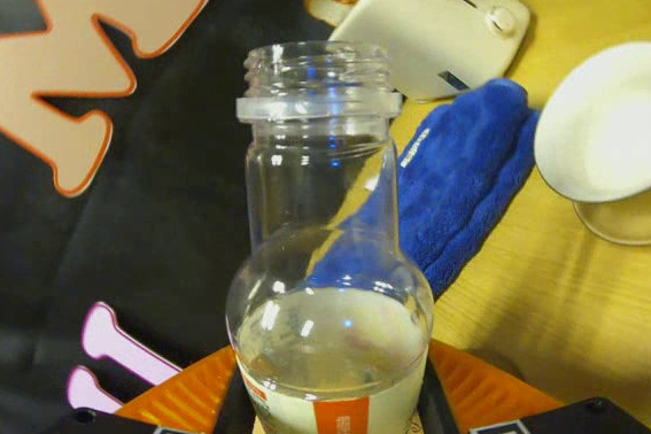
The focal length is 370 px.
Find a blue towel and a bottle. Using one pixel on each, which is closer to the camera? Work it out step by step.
Blue towel: at (465, 163), depth ≈ 25.0 cm
Bottle: at (327, 293), depth ≈ 8.5 cm
Compare the depths: 8.5 < 25.0
Closer: bottle
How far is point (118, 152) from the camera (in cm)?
41.3
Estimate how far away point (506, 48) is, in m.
0.282
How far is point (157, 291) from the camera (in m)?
0.454
